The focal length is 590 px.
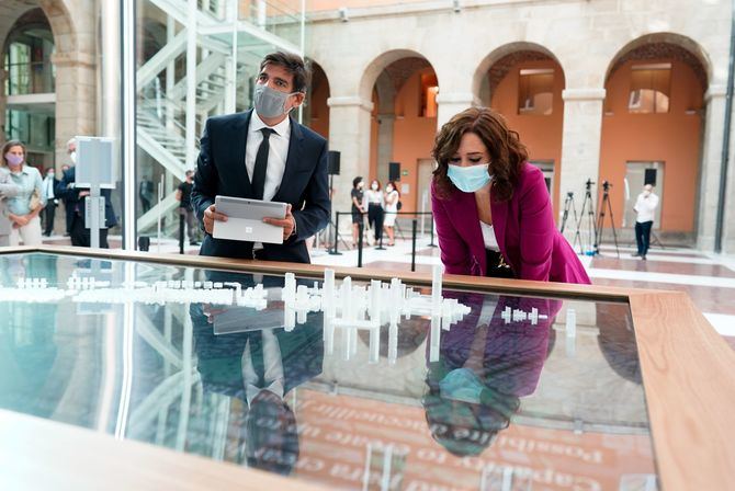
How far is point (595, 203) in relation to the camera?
15.3 meters

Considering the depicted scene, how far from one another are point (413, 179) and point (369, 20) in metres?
5.87

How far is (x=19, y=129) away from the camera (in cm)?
1847

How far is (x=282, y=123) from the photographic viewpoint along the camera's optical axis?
2.68 metres

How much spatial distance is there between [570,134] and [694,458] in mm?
14811

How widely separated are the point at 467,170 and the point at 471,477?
177 centimetres

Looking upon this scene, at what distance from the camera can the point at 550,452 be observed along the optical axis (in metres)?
0.66

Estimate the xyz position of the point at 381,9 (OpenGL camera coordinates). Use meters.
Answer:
(0.37, 6.33, -15.85)

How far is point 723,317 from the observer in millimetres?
5305

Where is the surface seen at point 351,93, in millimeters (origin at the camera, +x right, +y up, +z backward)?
(-439, 4191, -16328)

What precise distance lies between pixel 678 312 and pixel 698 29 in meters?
14.7

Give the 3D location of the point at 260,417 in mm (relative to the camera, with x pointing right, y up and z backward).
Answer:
(-133, -213, -735)

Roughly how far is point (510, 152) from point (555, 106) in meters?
18.0

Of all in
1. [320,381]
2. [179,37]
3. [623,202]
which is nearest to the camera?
[320,381]

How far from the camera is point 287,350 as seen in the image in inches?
43.0

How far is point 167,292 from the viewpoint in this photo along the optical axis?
169cm

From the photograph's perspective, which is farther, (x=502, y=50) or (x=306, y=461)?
(x=502, y=50)

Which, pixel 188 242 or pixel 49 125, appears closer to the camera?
pixel 188 242

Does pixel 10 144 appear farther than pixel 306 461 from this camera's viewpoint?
Yes

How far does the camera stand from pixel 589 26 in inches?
559

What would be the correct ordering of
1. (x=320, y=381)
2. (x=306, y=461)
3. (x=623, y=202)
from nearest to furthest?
(x=306, y=461) < (x=320, y=381) < (x=623, y=202)

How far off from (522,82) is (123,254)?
18.8 metres

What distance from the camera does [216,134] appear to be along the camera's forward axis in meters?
2.59
